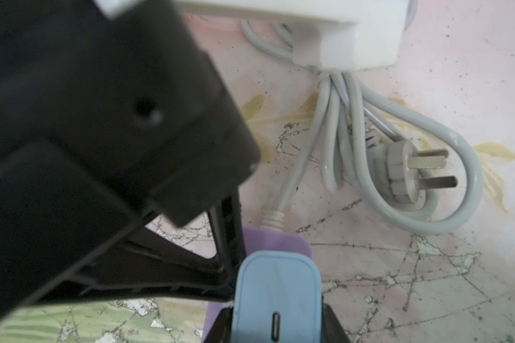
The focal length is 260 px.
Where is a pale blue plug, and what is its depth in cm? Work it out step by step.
Pixel: (274, 318)
Endpoints: (232, 327), (320, 331)
Size in pixels = √((320 − 232)² + (331 − 327)²) = 88 px
Physical size ≈ 2.8 cm
Depth = focal length × physical size ÷ size in pixels = 260 × 2.8 ÷ 88 = 8.3 cm
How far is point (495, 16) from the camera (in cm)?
20.3
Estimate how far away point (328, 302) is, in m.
0.151
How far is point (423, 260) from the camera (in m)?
0.156
